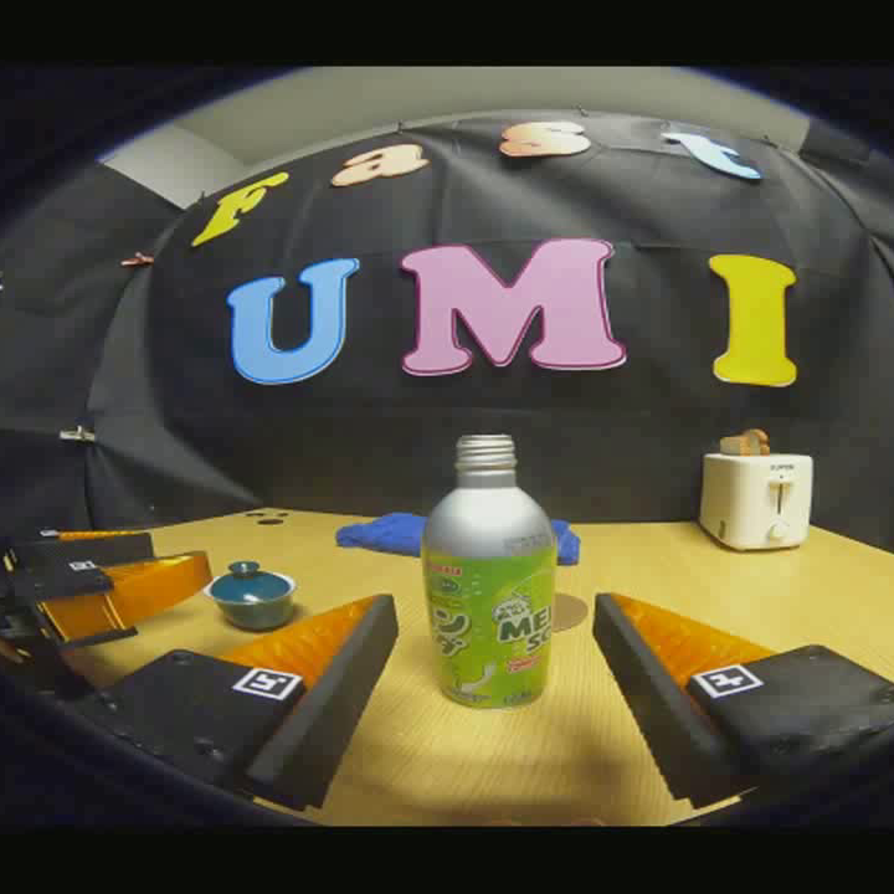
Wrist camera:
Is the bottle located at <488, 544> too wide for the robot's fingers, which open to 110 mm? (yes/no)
no
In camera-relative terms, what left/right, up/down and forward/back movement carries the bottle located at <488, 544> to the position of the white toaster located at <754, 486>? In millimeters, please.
344 mm to the right / 1 mm up / 269 mm forward
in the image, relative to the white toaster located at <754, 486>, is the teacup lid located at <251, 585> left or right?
left
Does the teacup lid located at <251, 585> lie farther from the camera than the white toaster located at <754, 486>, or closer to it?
closer
